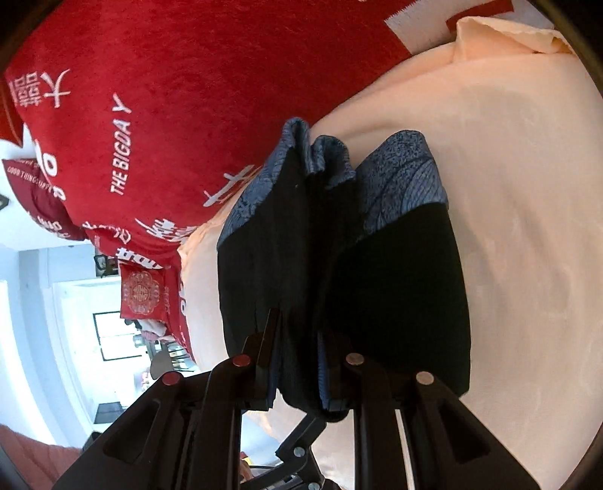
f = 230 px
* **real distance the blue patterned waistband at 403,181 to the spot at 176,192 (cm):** 34.0
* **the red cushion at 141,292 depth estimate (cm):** 133.6
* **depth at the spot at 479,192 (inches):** 4.2
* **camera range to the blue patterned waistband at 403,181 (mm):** 113
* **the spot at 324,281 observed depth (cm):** 11.9
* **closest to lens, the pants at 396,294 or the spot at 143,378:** pants at 396,294
